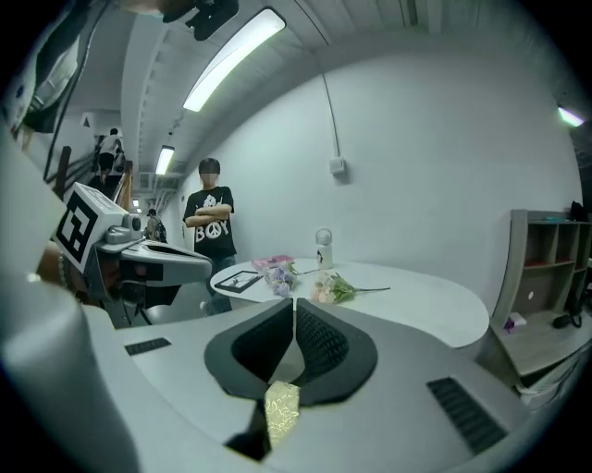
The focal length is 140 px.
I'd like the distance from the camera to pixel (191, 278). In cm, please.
12.5 cm.

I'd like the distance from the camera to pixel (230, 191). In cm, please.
124.8 cm.

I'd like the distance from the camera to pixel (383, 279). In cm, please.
51.3 cm.

